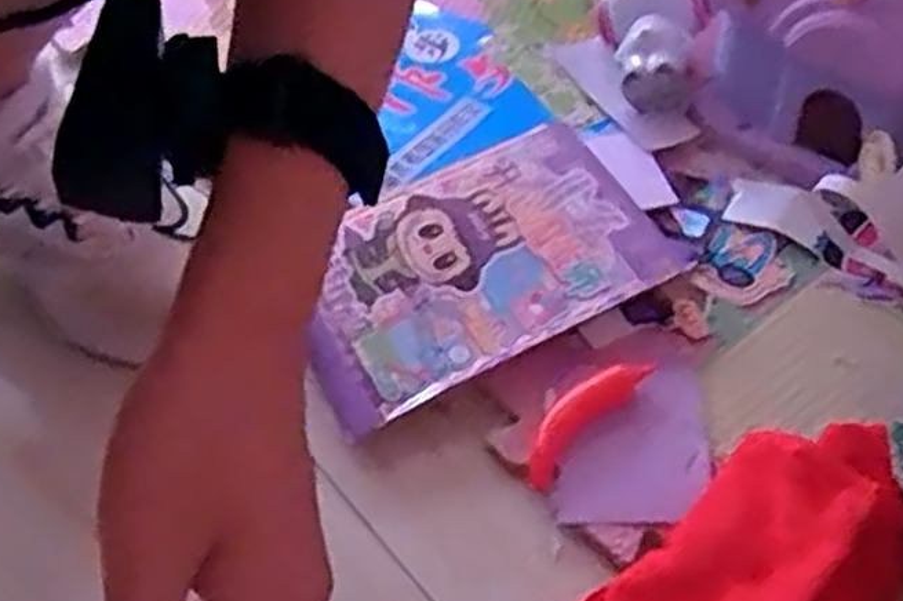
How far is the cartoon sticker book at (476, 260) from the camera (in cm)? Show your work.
Edges: (311, 360), (628, 195)
True size: about 21.0 cm
Apparent size = sqrt((628 - 311)^2 + (360 - 195)^2) = 357 px
Focal length: about 1050 px
Depth = focal length * true size / apparent size = 1050 * 21.0 / 357 = 61.8 cm
